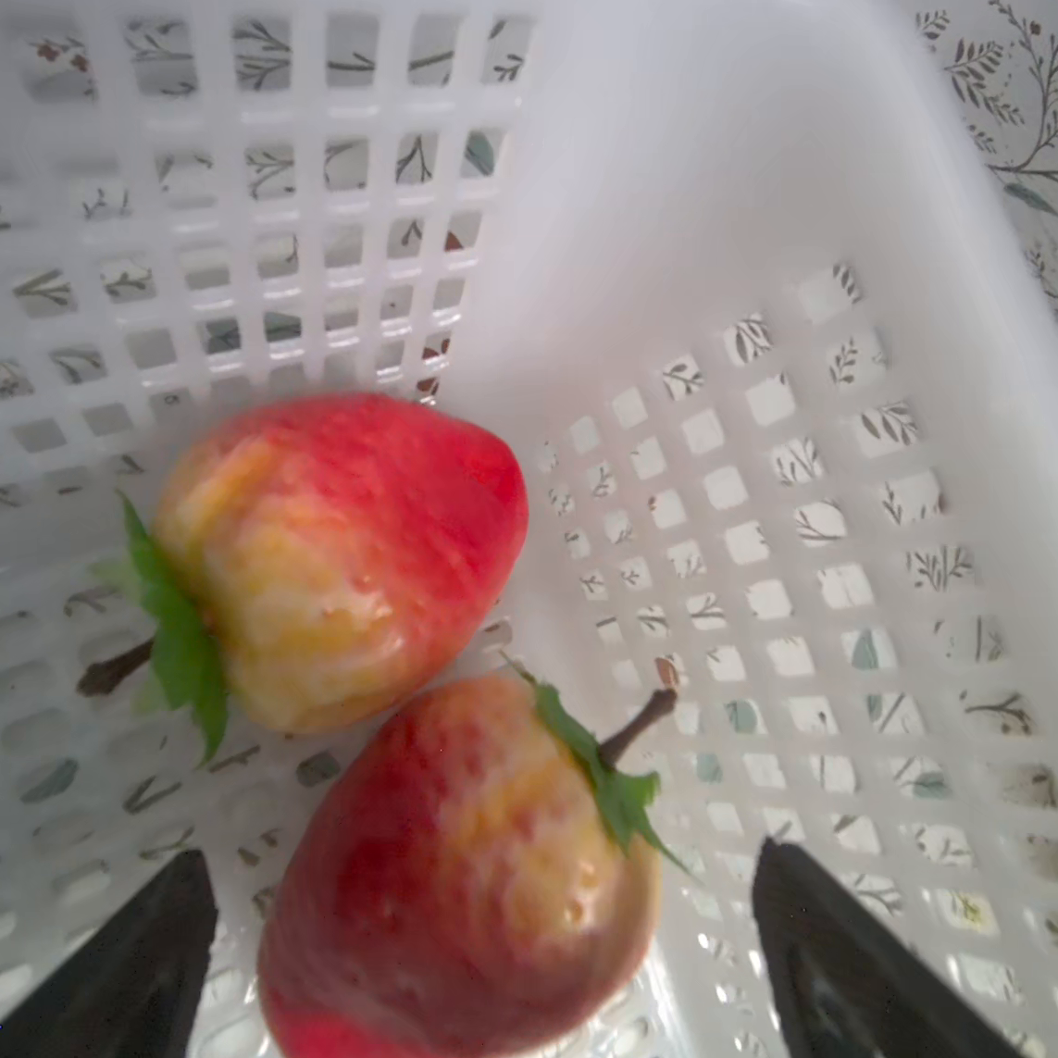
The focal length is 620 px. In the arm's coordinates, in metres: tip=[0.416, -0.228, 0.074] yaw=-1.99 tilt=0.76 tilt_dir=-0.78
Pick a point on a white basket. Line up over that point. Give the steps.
White basket: pixel (751, 212)
Where the gripper would land: (480, 886)
Offset right in the image ≈ 0.034 m
Offset up in the image ≈ 0.095 m
Image right, in the arm's axes = (cos(yaw), sin(yaw)) = (cos(-1.99), sin(-1.99)) = (-0.407, -0.913)
Image up, in the arm's axes = (-sin(yaw), cos(yaw)) = (0.913, -0.407)
Move = offset right * image right + offset up * image up = 0.034 * (-0.407, -0.913) + 0.095 * (0.913, -0.407) = (0.073, -0.070) m
New position = tip + move = (0.416, -0.228) + (0.073, -0.070) = (0.489, -0.298) m
Distance to move = sqrt(0.073^2 + (-0.070)^2) = 0.101 m
Lined up before the move (within 0.02 m)? 0.101 >= 0.02, so no
